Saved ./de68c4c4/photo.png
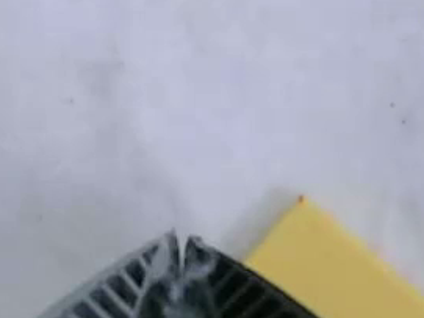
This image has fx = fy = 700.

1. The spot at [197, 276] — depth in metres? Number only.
0.119
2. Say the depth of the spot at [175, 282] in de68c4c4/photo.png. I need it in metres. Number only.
0.120
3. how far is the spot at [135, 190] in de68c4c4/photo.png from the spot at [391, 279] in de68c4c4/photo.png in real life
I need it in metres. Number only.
0.056
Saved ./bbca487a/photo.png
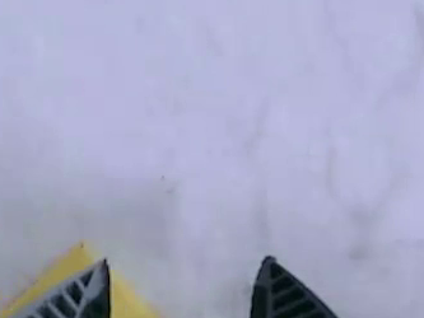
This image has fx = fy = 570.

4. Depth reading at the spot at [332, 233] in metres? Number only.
0.156
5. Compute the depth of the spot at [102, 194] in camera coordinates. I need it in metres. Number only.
0.149
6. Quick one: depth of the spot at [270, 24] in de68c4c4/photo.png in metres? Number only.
0.149
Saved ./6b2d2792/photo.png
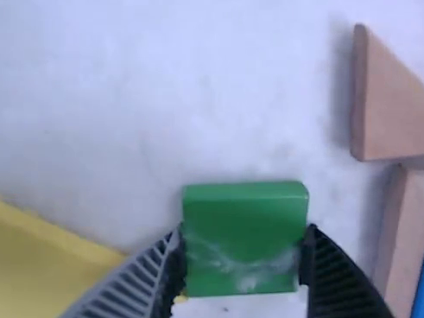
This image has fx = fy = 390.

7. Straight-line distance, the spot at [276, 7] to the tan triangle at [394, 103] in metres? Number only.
0.038
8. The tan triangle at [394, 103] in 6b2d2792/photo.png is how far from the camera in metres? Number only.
0.099
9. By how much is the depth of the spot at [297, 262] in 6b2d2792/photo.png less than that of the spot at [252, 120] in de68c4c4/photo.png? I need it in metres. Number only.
0.035
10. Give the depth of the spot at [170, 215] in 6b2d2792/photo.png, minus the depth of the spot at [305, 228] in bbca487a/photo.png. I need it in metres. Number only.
-0.036
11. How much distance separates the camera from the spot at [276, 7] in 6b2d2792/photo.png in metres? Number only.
0.098
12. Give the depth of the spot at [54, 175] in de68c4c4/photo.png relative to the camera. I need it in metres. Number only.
0.157
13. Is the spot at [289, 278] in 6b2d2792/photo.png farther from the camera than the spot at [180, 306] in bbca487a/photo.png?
nope
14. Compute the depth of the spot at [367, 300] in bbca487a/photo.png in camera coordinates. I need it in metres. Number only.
0.157
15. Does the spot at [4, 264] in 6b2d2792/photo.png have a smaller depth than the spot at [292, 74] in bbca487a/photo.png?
yep
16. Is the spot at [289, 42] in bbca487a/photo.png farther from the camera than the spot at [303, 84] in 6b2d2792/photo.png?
yep
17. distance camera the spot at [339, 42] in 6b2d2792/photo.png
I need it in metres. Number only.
0.101
